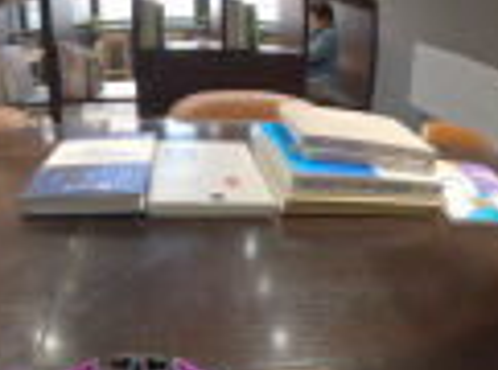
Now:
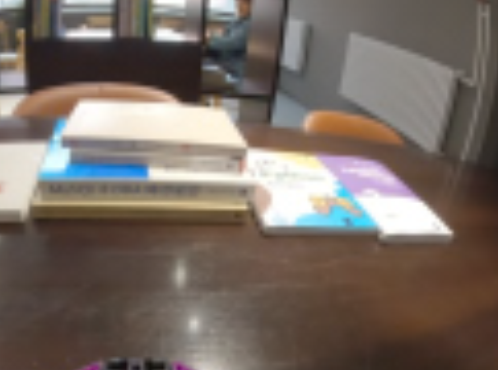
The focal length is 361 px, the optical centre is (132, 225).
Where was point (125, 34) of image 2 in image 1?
[233, 46]
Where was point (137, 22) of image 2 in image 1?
[244, 34]
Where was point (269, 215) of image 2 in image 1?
[452, 210]
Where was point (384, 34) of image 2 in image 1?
[446, 43]
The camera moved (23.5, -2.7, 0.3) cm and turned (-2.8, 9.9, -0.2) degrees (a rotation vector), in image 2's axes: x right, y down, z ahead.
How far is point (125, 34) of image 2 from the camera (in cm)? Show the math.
Match in image 1: (233, 46)
Lens distortion: too large to triangulate
Estimated depth ~ 143.7 cm
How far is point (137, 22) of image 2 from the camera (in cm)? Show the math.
Match in image 1: (244, 34)
Lens distortion: too large to triangulate
Estimated depth ~ 141.3 cm
